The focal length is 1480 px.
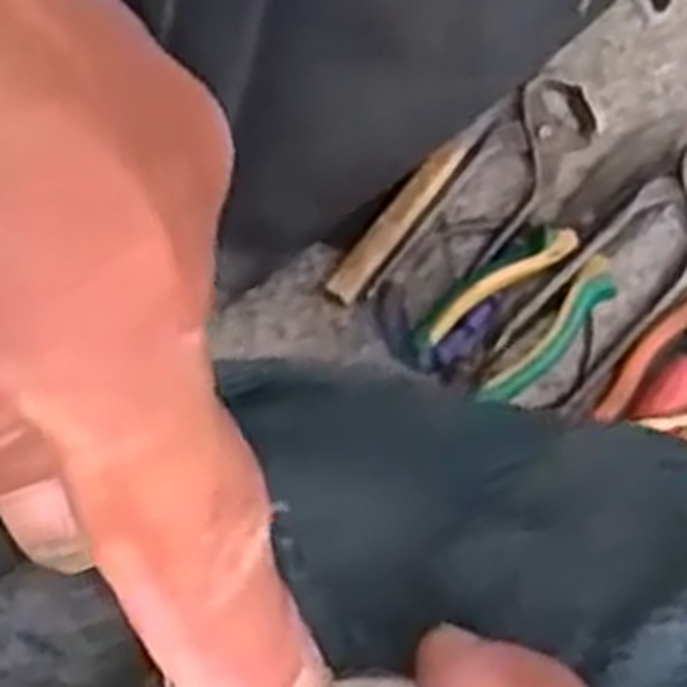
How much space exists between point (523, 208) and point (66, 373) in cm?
63.3

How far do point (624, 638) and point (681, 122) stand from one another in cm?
60.3

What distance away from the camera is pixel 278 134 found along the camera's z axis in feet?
2.244

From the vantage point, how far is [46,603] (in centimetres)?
26.3

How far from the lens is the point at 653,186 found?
0.760 metres

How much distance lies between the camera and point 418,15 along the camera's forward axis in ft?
2.114

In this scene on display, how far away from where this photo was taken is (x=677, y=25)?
0.823m

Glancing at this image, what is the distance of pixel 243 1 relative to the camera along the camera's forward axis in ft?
2.176

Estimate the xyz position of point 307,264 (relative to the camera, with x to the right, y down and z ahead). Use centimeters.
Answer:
(-1.9, -4.1, 76.9)

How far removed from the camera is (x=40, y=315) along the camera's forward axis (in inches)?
6.20

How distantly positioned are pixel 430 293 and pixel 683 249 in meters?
0.135

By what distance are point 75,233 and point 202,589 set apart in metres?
0.051

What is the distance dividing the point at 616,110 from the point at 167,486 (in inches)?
26.47

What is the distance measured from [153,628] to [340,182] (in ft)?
1.833

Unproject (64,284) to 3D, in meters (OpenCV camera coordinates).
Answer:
(-0.029, -0.006, 0.156)

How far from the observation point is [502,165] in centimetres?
78.7

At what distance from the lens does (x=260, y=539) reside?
7.30 inches

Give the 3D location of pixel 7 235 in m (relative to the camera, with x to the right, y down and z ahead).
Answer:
(-0.035, -0.011, 0.153)
